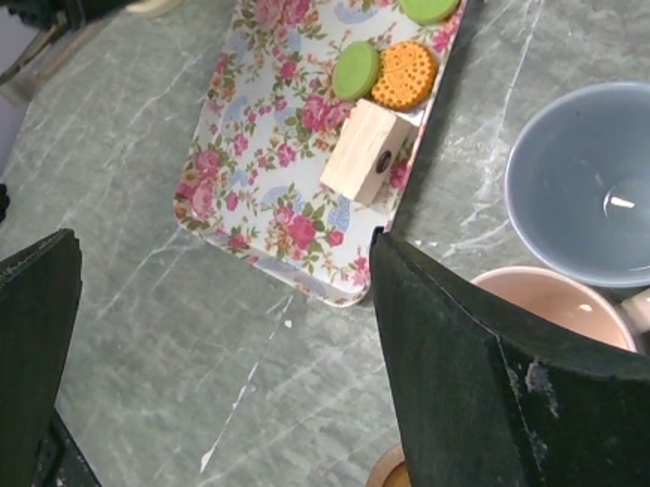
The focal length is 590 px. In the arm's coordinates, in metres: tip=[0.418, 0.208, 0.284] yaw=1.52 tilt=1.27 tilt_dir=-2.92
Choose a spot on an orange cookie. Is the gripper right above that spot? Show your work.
Orange cookie: at (408, 67)
Spot straight below the gripper: (538, 303)
Gap right in the image: about -0.057 m
Gap up in the image: about 0.159 m
Image right, in the arm's axes = (cos(yaw), sin(yaw)) = (cos(1.52), sin(1.52)) = (0.051, 0.999)
Image up, in the arm's axes = (-sin(yaw), cos(yaw)) = (-0.999, 0.051)
Move = gap right * image right + gap up * image up = -0.057 * (0.051, 0.999) + 0.159 * (-0.999, 0.051) = (-0.162, -0.049) m
New position = tip + move = (0.418, 0.208) + (-0.162, -0.049) = (0.256, 0.159) m
Distance to move = sqrt((-0.162)^2 + (-0.049)^2) = 0.169 m
Lined up (within 0.02 m)? 0.169 >= 0.02, so no
